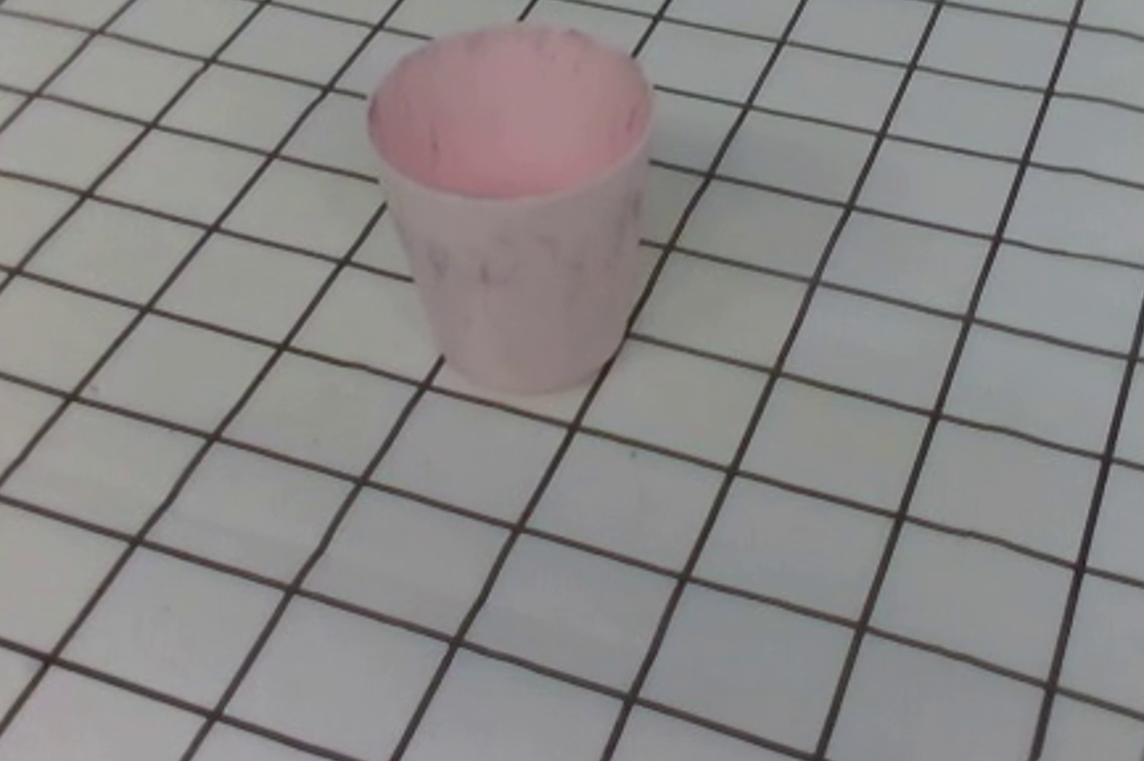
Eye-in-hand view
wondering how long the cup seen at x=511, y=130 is 10.7 centimetres
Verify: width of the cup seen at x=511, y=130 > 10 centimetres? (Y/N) N
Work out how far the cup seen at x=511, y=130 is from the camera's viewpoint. 47.1 centimetres
